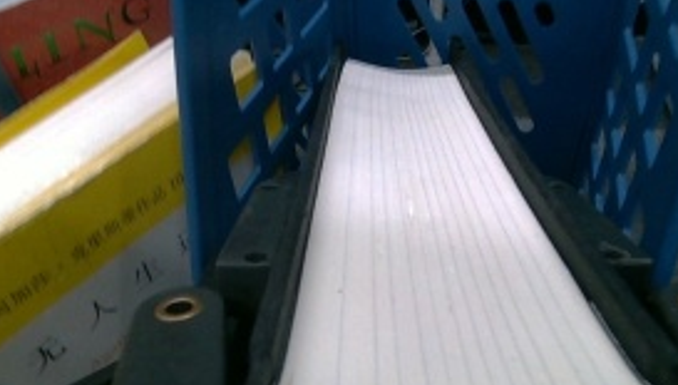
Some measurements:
> how far away is the thick black-covered book @ (443,286) from the camera in this shot
(a) 4.2 centimetres (b) 12.7 centimetres (c) 7.3 centimetres
(c) 7.3 centimetres
> What's the as-the-crow-flies distance from the point at (105,98) to the thick black-covered book @ (443,286)?
(a) 6.2 centimetres (b) 3.1 centimetres (c) 8.8 centimetres (d) 4.4 centimetres
(c) 8.8 centimetres
> Compared to the point at (572,267), how much farther from the lens is the point at (40,125)?
(a) 4.0 centimetres (b) 7.1 centimetres
(a) 4.0 centimetres
